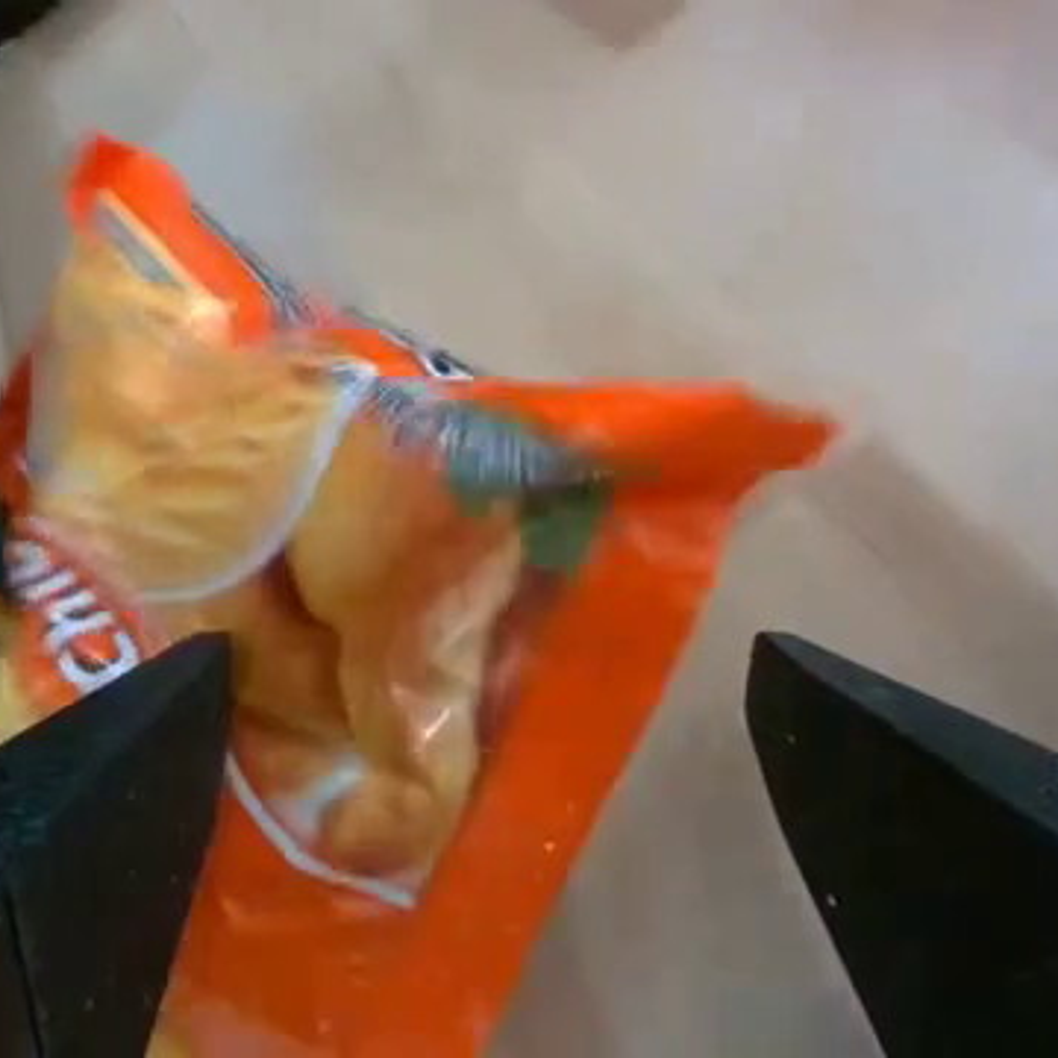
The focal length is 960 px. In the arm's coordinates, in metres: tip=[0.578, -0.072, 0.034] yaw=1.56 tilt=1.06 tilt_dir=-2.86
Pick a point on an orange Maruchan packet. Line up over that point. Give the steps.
Orange Maruchan packet: pixel (436, 530)
Going straight down, the gripper lands at: (523, 699)
Gap right in the image ≈ -0.003 m
Gap up in the image ≈ 0.015 m
Image right, in the arm's axes = (cos(yaw), sin(yaw)) = (cos(1.56), sin(1.56)) = (0.011, 1.000)
Image up, in the arm's axes = (-sin(yaw), cos(yaw)) = (-1.000, 0.011)
Move = gap right · image right + gap up · image up = -0.003 · (0.011, 1.000) + 0.015 · (-1.000, 0.011) = (-0.015, -0.003) m
Target = tip + move = (0.578, -0.072) + (-0.015, -0.003) = (0.563, -0.075) m
Distance to move = √((-0.015)² + (-0.003)²) = 0.015 m
Lined up before moving (within 0.02 m)? 0.015 < 0.02, so yes
